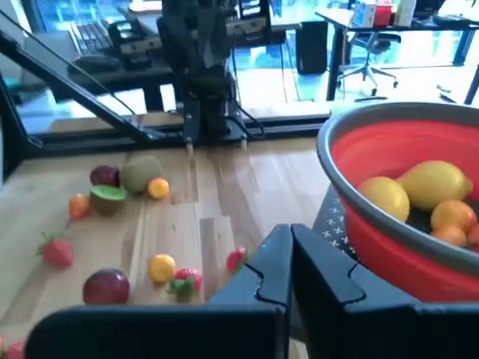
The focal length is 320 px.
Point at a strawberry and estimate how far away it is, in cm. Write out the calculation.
Position in the image: (56, 252)
Opposite edges: (40, 248), (72, 254)
Apparent size = √((72 - 40)² + (254 - 248)²) = 33 px
Actual size ≈ 3.7 cm
Distance = focal length × actual size / apparent size = 320 × 3.7 / 33 = 35.9 cm
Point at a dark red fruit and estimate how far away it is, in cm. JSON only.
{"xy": [105, 289], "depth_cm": 32.8}
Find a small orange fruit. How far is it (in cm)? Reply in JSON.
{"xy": [453, 213], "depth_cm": 23.9}
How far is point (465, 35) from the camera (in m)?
3.644
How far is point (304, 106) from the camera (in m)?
0.804
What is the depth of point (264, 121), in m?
0.713
